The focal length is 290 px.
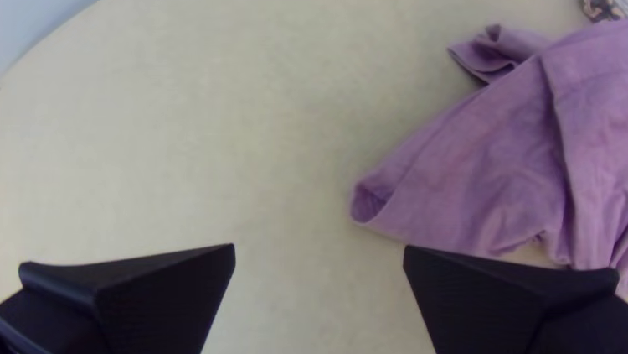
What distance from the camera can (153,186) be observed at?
0.640 ft

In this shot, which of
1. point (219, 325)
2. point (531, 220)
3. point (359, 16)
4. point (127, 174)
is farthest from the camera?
point (359, 16)

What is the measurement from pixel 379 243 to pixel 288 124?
103mm

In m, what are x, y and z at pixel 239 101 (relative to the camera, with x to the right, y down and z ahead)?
(-0.055, -0.056, 0.205)

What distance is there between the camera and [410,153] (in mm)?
168

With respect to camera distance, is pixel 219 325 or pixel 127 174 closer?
pixel 219 325

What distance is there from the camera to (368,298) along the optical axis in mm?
179

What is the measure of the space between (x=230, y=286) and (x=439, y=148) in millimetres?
164

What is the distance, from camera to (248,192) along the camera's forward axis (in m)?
0.193

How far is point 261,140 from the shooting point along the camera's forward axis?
0.200 metres

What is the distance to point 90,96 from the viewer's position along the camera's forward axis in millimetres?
212

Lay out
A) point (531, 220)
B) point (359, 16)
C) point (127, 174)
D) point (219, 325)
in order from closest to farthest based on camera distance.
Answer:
1. point (531, 220)
2. point (219, 325)
3. point (127, 174)
4. point (359, 16)

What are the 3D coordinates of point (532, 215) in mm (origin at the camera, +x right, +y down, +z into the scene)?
(145, 25, 151)

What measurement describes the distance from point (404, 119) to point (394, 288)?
0.393 feet

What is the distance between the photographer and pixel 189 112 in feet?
0.672

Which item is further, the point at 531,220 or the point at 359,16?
the point at 359,16

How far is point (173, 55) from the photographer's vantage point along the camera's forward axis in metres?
0.215

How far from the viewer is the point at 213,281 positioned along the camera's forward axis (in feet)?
0.292

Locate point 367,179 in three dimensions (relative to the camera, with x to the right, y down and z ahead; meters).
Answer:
(0.033, 0.002, 0.179)

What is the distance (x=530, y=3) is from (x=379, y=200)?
321 millimetres

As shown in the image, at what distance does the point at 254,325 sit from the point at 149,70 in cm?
22.6

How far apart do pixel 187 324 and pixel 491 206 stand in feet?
0.576

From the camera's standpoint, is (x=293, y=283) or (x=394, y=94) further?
(x=394, y=94)
